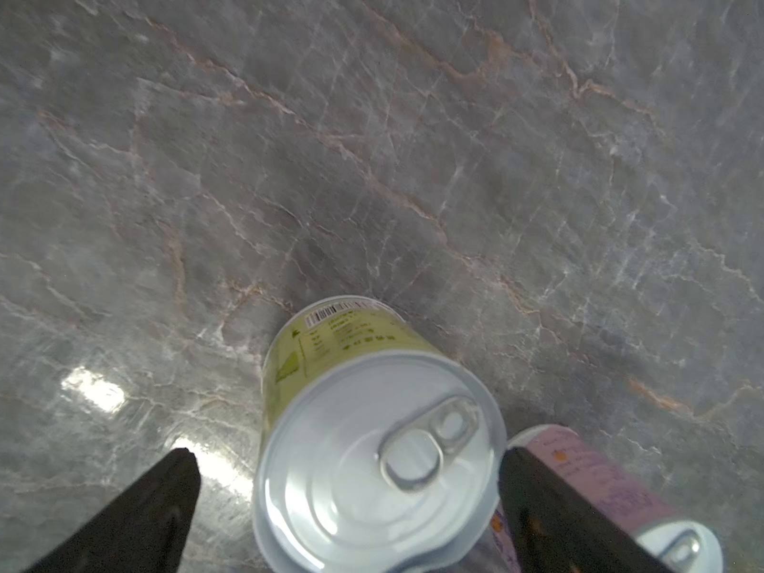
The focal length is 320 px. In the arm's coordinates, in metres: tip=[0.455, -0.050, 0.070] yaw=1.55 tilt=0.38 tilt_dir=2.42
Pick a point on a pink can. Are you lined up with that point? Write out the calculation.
Pink can: at (675, 538)
Spot straight below the gripper: (343, 464)
Offset right in the image ≈ 0.133 m
Offset up in the image ≈ -0.050 m
Image right, in the arm's axes = (cos(yaw), sin(yaw)) = (cos(1.55), sin(1.55)) = (0.021, 1.000)
Image up, in the arm's axes = (-sin(yaw), cos(yaw)) = (-1.000, 0.021)
Move = offset right × image right + offset up × image up = 0.133 × (0.021, 1.000) + (-0.050) × (-1.000, 0.021) = (0.053, 0.132) m
Target = tip + move = (0.455, -0.050) + (0.053, 0.132) = (0.508, 0.082) m
Length of the move = √(0.053² + 0.132²) = 0.142 m
Lined up (within 0.02 m)? 0.142 ≥ 0.02, so no
